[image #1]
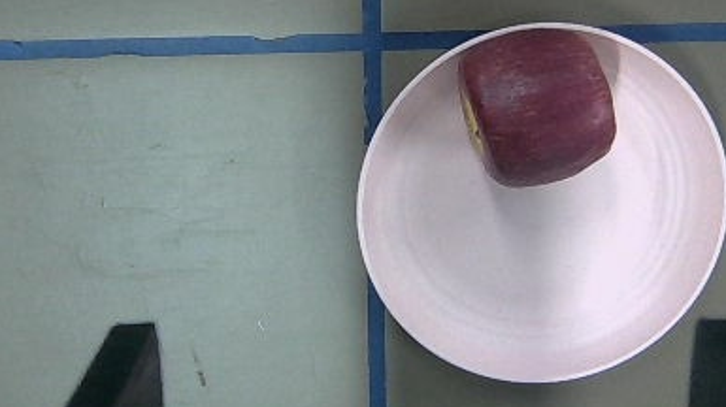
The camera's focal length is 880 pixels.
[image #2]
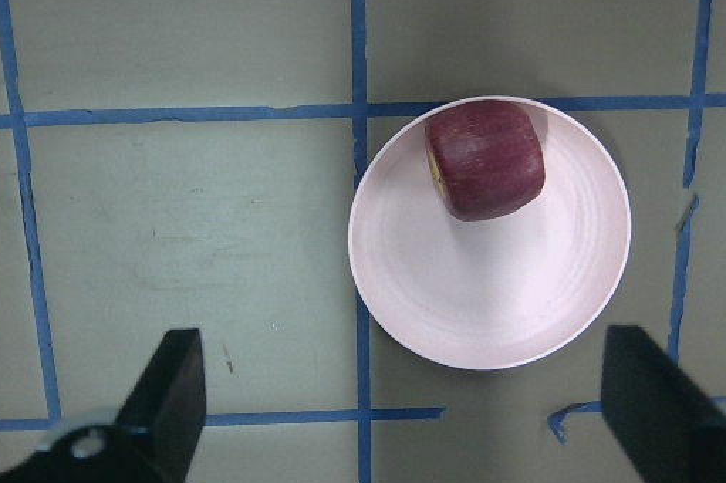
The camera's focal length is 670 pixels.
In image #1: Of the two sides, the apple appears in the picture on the right.
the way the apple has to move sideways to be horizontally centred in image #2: left.
